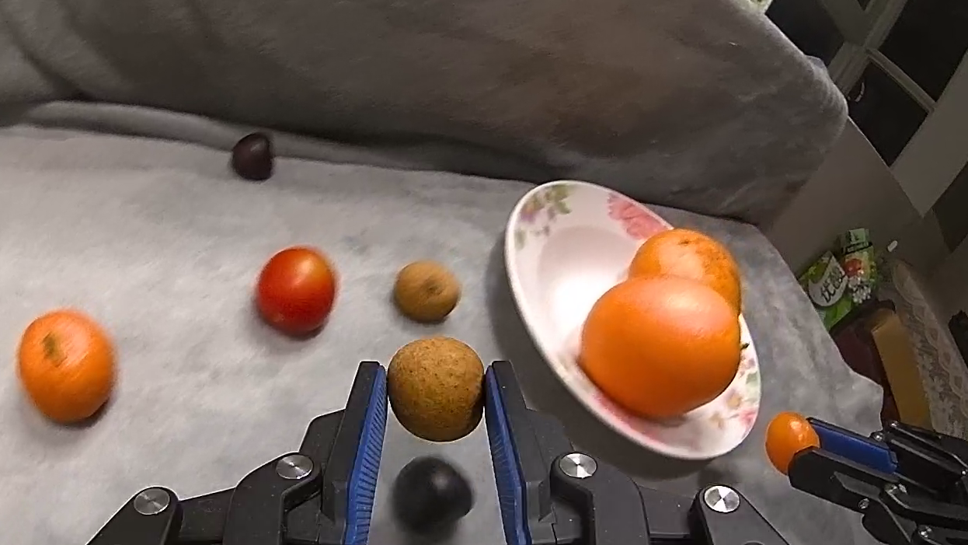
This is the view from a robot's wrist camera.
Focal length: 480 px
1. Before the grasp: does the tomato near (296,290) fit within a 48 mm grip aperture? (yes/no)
yes
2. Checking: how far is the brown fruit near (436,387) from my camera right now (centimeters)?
Close to 11.6 cm.
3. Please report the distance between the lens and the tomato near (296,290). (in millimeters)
About 170 mm from the camera.
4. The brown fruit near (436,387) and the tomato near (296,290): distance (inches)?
Straight line: 3.0 in.
